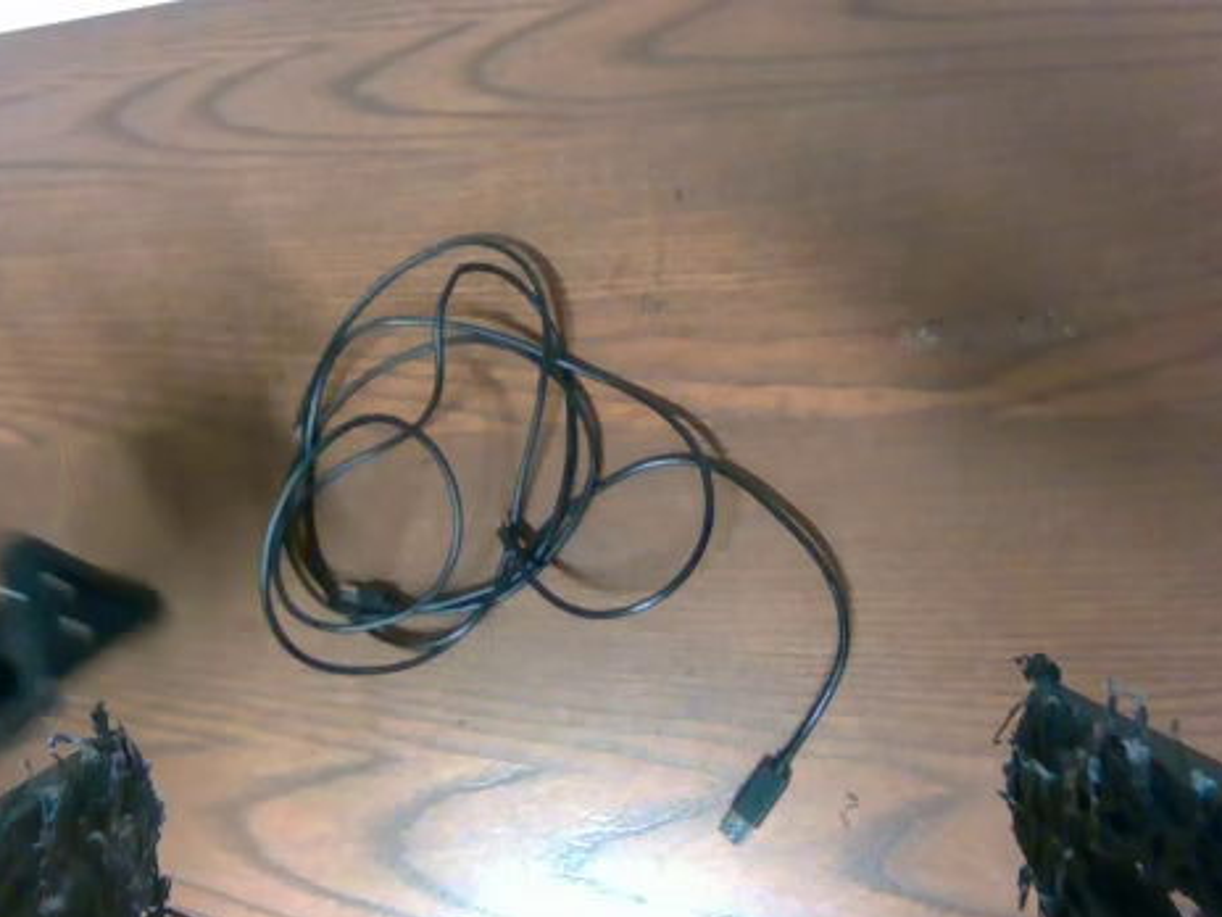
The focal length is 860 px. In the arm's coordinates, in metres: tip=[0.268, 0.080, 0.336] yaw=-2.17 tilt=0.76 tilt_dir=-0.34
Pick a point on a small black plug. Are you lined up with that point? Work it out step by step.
Small black plug: pixel (765, 786)
Going straight down, the gripper lands at: (729, 751)
Offset right in the picture ≈ 0.017 m
Offset up in the picture ≈ -0.015 m
Picture right, in the arm's axes = (cos(yaw), sin(yaw)) = (cos(-2.17), sin(-2.17)) = (-0.564, -0.826)
Picture up, in the arm's axes = (-sin(yaw), cos(yaw)) = (0.826, -0.564)
Move = offset right × picture right + offset up × picture up = 0.017 × (-0.564, -0.826) + (-0.015) × (0.826, -0.564) = (-0.022, -0.006) m
New position = tip + move = (0.268, 0.080) + (-0.022, -0.006) = (0.246, 0.074) m
Distance to move = √((-0.022)² + (-0.006)²) = 0.023 m
Lined up (within 0.02 m)? 0.023 ≥ 0.02, so no
